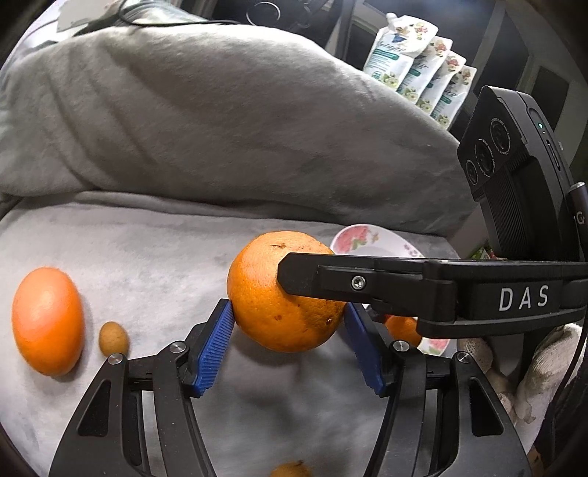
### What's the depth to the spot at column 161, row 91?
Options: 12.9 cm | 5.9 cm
12.9 cm

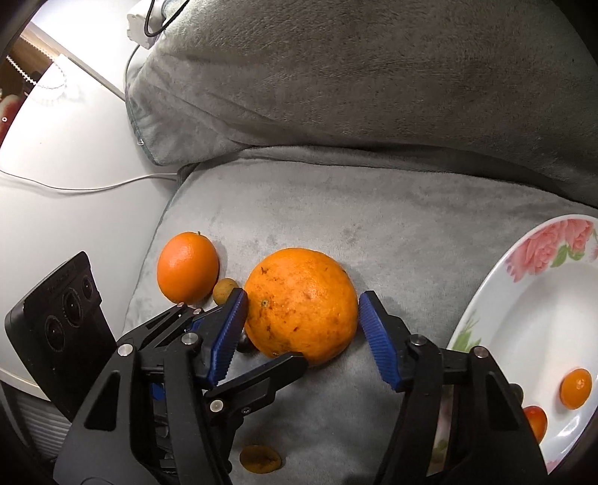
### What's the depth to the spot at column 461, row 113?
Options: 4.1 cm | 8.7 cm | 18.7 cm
8.7 cm

